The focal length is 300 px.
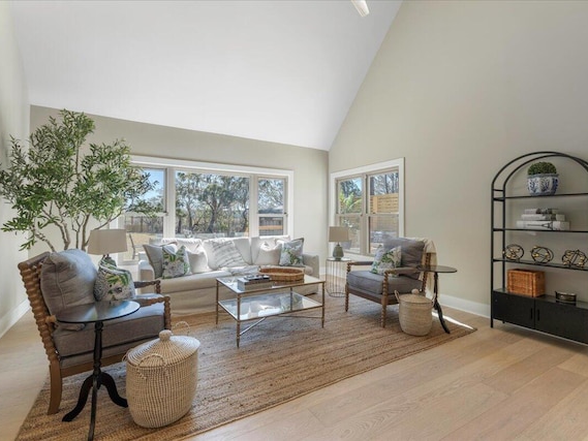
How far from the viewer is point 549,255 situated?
2.96m

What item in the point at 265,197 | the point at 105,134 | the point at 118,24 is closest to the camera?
the point at 118,24

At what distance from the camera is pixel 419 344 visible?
283 cm

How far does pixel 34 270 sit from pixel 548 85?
15.5ft

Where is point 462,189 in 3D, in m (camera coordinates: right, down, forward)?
(2.19, -0.40, 3.84)

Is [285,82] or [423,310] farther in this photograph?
[285,82]

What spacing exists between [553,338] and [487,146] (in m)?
2.19

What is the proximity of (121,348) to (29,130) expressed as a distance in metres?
3.77

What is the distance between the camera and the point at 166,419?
1733 mm

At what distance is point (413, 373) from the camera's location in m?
2.32

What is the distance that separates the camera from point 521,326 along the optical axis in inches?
123

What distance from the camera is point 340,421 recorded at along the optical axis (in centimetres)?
179

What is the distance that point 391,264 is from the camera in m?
3.54

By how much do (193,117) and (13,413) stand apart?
4135 millimetres

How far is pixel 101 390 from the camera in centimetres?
212

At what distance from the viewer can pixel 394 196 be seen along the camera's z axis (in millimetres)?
4937

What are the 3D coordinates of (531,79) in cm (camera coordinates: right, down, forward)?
(257, -153, 317)

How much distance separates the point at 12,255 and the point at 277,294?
3064 millimetres

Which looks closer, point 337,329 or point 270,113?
point 337,329

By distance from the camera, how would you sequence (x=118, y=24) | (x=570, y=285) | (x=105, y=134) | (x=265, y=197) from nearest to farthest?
(x=570, y=285)
(x=118, y=24)
(x=105, y=134)
(x=265, y=197)

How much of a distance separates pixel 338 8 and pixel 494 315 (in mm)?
4349

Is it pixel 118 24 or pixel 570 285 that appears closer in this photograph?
pixel 570 285

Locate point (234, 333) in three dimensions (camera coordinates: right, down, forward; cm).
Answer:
(-62, 118, 312)
